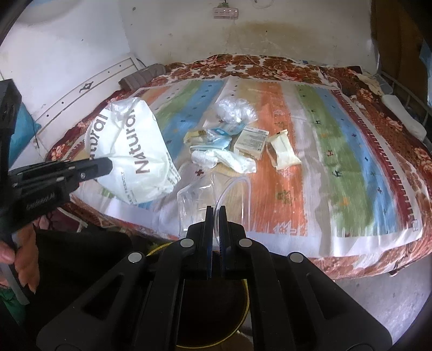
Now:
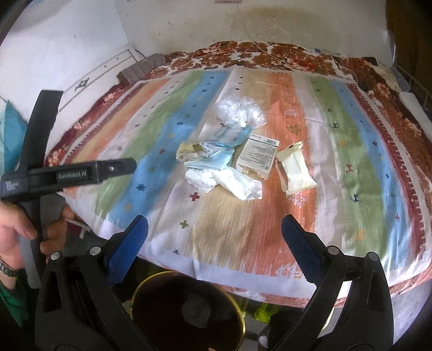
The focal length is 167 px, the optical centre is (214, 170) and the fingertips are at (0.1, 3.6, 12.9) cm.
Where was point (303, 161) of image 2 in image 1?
[288, 142]
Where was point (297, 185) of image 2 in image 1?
[285, 162]
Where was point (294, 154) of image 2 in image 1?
[280, 136]
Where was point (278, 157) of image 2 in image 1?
[268, 141]
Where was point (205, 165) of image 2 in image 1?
[209, 147]
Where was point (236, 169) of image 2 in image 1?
[234, 152]
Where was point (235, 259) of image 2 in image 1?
[237, 218]
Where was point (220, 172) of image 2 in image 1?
[221, 151]
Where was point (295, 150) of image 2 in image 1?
[282, 134]
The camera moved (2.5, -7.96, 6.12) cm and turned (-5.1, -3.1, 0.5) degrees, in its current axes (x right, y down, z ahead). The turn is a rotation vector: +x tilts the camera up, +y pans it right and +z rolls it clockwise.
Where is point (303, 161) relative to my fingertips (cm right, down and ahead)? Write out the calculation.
In image 1: (288, 142)
Lens distortion: too large to triangulate
Depth by eye ~ 27.1 cm
Right of the camera ~ 16.1 cm
Down from the camera ~ -1.7 cm
Offset = (right, down, depth) - fingertips = (16.1, -1.7, 27.1) - (0.1, 3.6, 12.9) = (16.0, -5.3, 14.2) cm
If I closed now, would that point be between the fingertips? no
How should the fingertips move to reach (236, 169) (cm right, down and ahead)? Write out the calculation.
In image 1: (234, 152)
Lens distortion: small
With the camera's turn undone = (234, 152) rotated by (5.1, 3.1, -0.5) degrees = (243, 136)
Parallax in y = 136 - 169 = -33 px
Pixels from centre = 136 - 170 = -34 px
Depth = (focal length * move down - pixels from centre * move ahead) / parallax = (167 * (-7.96) - (-34) * 6.12) / (-33) = (-1329.32 - (-208.08)) / (-33) = -1121.24 / (-33) = 34.0 cm
Right of the camera = (x - centre x) * depth / focal length = (236 - 214) * 34.0 / 167 = 4.5 cm
Down from the camera = (y - centre y) * depth / focal length = (169 - 170) * 34.0 / 167 = -0.2 cm
Offset = (right, down, depth) - fingertips = (4.5, -0.2, 34.0) - (0.1, 3.6, 12.9) = (4.4, -3.8, 21.1) cm
If I closed now, would that point be between the fingertips? no
